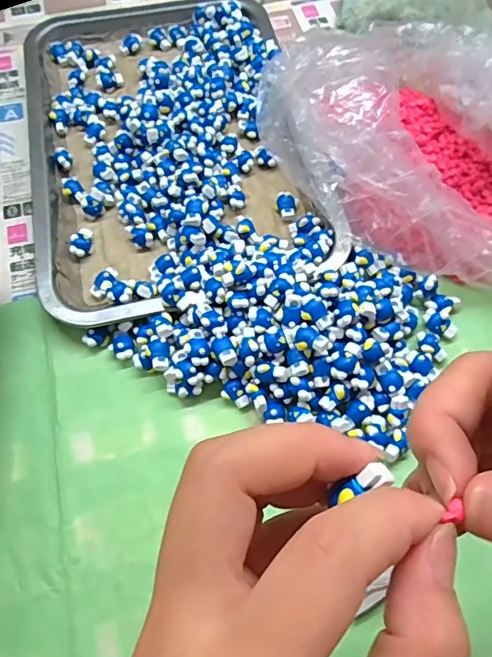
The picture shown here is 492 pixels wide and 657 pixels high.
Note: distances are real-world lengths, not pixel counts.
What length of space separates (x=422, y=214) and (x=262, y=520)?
23.4 centimetres

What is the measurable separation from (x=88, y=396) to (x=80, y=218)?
0.139m

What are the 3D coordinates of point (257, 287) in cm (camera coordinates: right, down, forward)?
(0.7, -2.5, 30.2)

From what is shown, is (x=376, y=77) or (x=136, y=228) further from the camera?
(x=136, y=228)

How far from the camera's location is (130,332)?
1.050ft

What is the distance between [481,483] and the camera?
12.9cm

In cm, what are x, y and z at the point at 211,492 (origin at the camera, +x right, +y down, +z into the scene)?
(-0.8, 3.8, 11.5)

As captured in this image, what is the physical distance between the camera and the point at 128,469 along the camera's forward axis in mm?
293

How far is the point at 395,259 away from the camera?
344mm

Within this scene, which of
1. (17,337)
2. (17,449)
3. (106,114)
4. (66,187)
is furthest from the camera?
(106,114)

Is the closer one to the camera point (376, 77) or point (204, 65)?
point (376, 77)

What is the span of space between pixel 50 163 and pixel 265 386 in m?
0.240

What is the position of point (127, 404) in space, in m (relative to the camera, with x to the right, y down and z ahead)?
(-0.073, 0.047, 0.309)

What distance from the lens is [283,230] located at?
0.367 m

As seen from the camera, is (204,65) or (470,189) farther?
(204,65)

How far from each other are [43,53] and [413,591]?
1.584 ft

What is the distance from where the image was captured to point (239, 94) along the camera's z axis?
1.338 ft

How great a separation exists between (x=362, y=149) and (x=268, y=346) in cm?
13.9

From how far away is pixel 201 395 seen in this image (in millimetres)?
309

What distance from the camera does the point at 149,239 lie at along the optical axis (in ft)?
1.153

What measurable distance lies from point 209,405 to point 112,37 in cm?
35.7

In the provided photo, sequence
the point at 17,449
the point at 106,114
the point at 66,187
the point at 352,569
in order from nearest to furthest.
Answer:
1. the point at 352,569
2. the point at 17,449
3. the point at 66,187
4. the point at 106,114

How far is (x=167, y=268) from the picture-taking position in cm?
34.1
